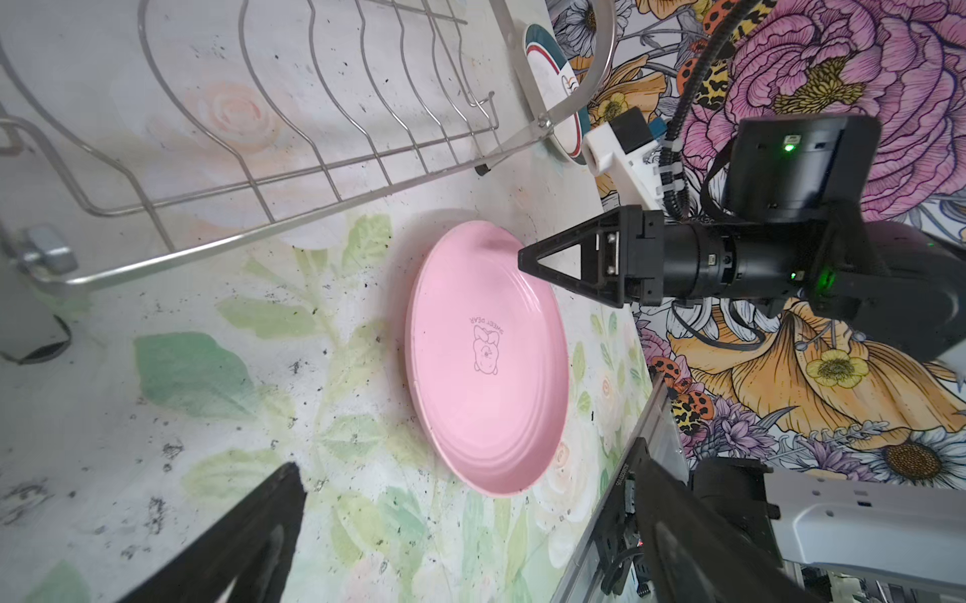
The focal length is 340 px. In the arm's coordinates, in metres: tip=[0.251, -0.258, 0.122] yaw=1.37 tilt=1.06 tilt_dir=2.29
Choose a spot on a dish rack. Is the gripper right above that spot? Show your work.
Dish rack: pixel (454, 143)
Where the gripper would land: (302, 447)
Error right in the image ≈ 0.106 m
Error up in the image ≈ 0.241 m
Image right, in the arm's axes = (cos(yaw), sin(yaw)) = (cos(1.37), sin(1.37)) = (0.199, 0.980)
Image up, in the arm's axes = (-sin(yaw), cos(yaw)) = (-0.980, 0.199)
Move = error right × image right + error up × image up = 0.106 × (0.199, 0.980) + 0.241 × (-0.980, 0.199) = (-0.215, 0.152) m
New position = tip + move = (0.251, -0.258) + (-0.215, 0.152) = (0.036, -0.106) m
Length of the move = √((-0.215)² + 0.152²) = 0.263 m
Lined up (within 0.02 m)? 0.263 ≥ 0.02, so no
